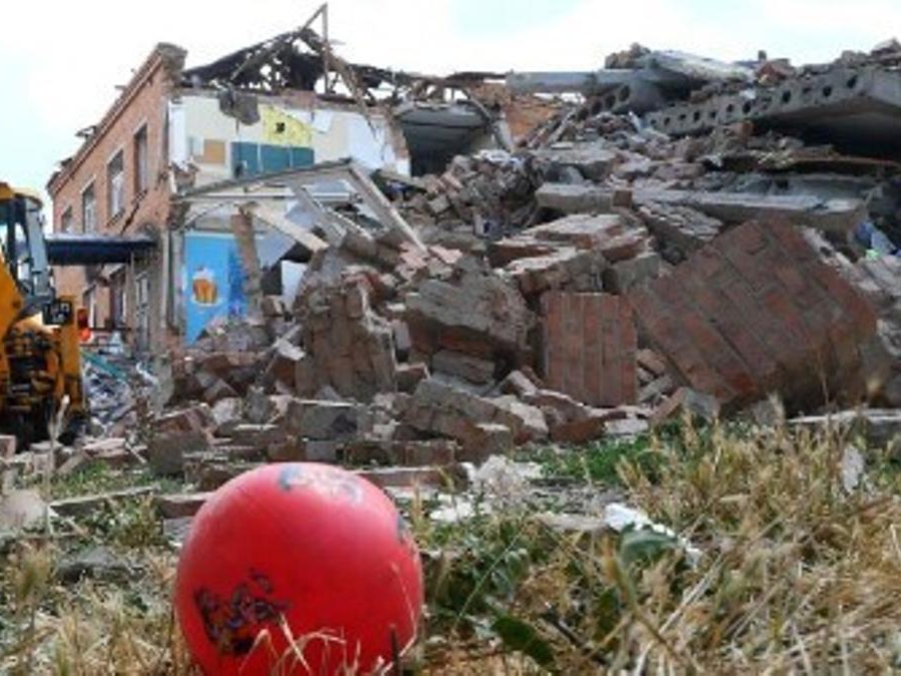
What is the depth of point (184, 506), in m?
5.03
